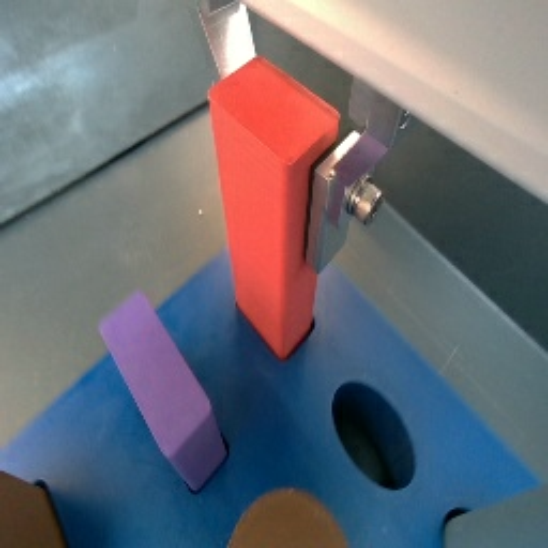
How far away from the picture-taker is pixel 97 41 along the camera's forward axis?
316 millimetres

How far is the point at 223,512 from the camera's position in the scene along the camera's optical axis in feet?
0.494

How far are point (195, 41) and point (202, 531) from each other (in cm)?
35.1

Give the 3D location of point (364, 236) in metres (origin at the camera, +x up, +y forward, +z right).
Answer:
(0.024, 0.287, 0.084)

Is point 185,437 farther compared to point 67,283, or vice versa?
point 67,283

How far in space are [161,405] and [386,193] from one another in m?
0.249

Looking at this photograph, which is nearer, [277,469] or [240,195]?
[240,195]

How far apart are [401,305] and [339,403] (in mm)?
98

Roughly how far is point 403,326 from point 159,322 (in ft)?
0.609

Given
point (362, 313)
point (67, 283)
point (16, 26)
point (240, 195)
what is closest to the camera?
point (240, 195)

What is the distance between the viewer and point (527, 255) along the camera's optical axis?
0.758ft

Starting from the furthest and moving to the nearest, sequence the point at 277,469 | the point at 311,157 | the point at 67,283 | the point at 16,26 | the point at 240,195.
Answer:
the point at 16,26 → the point at 67,283 → the point at 277,469 → the point at 240,195 → the point at 311,157

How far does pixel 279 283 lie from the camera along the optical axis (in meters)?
0.142

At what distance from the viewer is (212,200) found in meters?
0.306

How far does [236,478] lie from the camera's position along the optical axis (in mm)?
157

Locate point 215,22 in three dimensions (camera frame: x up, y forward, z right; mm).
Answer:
(68, 119, -19)

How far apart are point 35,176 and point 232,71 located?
25.8 cm

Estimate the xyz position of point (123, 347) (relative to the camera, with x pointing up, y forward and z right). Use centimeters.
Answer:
(-2.2, 13.0, -5.7)

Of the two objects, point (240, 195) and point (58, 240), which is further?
point (58, 240)

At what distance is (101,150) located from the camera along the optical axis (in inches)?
12.62

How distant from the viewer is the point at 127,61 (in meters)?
0.328

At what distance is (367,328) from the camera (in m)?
0.192

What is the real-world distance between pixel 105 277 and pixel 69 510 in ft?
0.482
